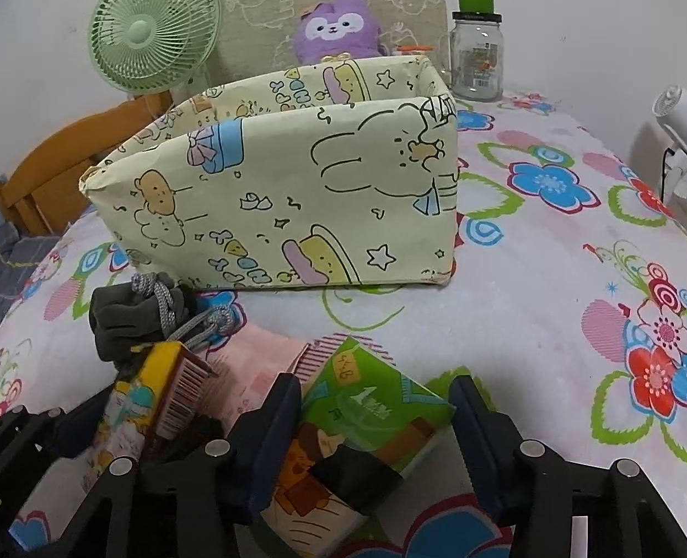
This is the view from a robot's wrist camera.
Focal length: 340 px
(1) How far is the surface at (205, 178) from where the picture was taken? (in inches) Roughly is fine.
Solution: ~5 in
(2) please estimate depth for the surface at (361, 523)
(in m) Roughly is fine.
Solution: ~0.09 m
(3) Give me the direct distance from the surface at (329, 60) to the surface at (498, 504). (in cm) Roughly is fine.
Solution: ~52 cm
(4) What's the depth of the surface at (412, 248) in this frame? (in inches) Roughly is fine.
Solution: ~6 in
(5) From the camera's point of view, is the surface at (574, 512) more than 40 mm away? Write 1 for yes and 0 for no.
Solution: 1
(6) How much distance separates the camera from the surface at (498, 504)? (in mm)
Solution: ~60 mm
